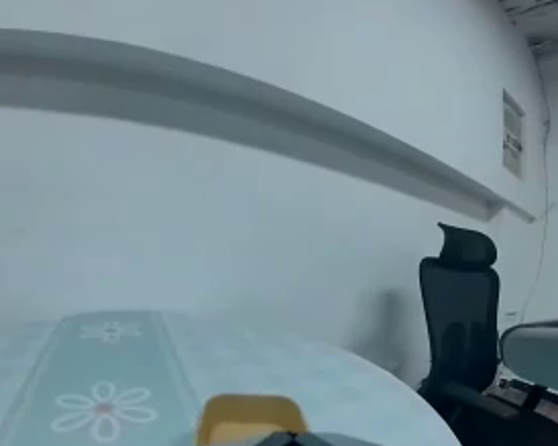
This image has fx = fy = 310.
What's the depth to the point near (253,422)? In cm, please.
33.0 centimetres

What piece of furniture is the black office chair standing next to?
A table

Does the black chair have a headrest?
Yes, the black chair has a headrest at the top.

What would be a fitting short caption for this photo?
A table and office chair by a white wall

